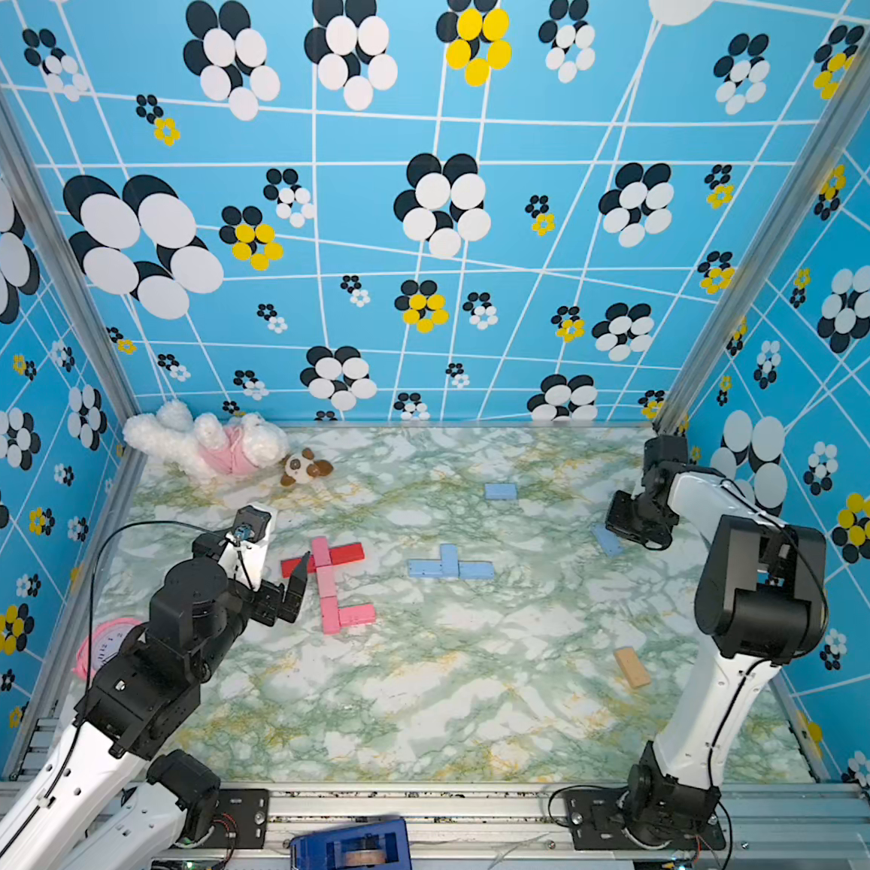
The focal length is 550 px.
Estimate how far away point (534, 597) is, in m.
0.97
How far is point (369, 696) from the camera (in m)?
0.86
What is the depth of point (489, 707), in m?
0.85
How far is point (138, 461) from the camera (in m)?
1.19
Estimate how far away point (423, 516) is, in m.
1.07
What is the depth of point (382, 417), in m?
1.27
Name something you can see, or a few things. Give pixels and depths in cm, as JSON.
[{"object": "wooden block", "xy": [631, 663], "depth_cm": 88.3}, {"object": "white pink plush toy", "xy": [177, 444], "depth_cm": 106.5}, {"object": "small brown white plush dog", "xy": [305, 465], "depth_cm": 111.1}]
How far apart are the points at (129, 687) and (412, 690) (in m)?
0.49
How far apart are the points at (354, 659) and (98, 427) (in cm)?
70.0
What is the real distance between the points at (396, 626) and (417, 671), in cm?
8.0
